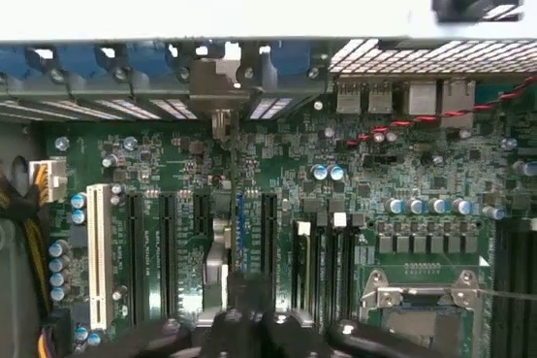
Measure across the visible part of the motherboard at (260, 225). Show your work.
Actual size: about 27.3 cm
Opposite edges: (51, 222), (496, 229)
Apparent size = sqrt((496 - 51)^2 + (229 - 222)^2) = 445 px
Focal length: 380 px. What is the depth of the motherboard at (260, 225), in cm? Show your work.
Depth = focal length * actual size / apparent size = 380 * 27.3 / 445 = 23.3 cm
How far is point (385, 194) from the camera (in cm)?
23.0
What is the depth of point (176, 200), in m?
0.232
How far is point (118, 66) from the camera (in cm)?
12.0
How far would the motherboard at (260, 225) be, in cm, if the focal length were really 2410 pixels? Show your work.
Depth = focal length * actual size / apparent size = 2410 * 27.3 / 445 = 147.8 cm
